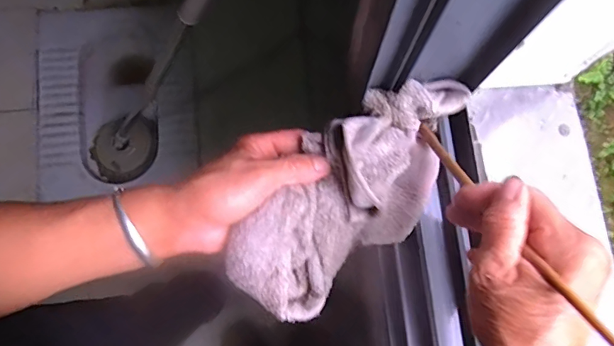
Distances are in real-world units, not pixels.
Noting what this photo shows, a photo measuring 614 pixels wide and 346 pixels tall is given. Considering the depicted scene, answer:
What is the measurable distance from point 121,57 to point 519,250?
4.608 ft

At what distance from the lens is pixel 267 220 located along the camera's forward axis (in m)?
0.317

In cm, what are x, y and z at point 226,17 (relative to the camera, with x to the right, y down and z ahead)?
(-23.5, -45.4, 134.9)

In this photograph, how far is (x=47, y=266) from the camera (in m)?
0.303

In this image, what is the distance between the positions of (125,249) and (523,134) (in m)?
0.330

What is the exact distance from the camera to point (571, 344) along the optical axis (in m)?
0.223

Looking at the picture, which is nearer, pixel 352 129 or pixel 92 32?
pixel 352 129

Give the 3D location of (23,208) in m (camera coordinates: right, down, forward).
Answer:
(-0.188, 0.024, 0.305)

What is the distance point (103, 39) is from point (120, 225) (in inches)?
49.22

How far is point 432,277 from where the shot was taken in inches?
14.12

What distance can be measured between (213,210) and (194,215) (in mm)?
13

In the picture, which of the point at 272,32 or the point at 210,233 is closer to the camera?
the point at 210,233

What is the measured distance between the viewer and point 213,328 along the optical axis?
1.100 metres

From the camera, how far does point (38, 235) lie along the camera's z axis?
0.971ft

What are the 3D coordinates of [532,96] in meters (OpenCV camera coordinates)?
(0.196, -0.067, 0.402)

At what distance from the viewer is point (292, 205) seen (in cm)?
32.1

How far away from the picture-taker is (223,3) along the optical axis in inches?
52.89

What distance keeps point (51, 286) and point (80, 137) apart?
1.101 meters

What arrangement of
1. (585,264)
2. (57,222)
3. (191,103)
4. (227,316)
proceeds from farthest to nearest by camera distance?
1. (191,103)
2. (227,316)
3. (57,222)
4. (585,264)

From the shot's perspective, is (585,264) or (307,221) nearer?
(585,264)

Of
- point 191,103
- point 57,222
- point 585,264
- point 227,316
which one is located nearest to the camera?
point 585,264

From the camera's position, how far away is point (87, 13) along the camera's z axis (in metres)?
1.372

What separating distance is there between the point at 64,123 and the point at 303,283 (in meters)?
1.172
